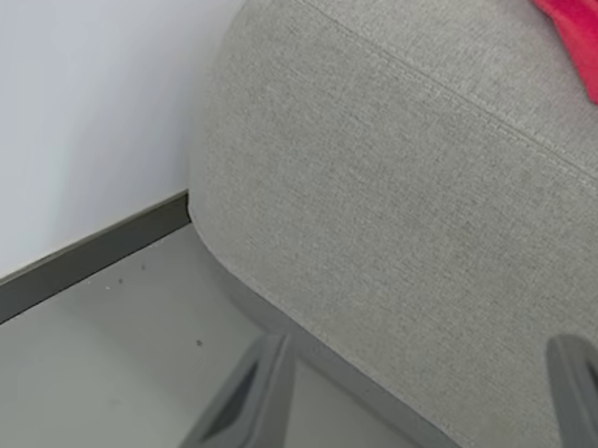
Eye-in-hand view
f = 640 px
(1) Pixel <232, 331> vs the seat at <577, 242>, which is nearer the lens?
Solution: The seat at <577, 242> is closer to the camera.
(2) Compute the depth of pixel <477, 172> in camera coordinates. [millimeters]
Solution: Looks like 342 mm.
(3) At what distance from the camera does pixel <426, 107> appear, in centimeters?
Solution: The camera is 35.7 cm from pixel <426, 107>.
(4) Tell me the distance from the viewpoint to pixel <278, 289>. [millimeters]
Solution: Around 476 mm.
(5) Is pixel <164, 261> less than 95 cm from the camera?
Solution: yes
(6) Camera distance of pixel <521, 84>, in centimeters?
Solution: Looks like 34.3 cm.
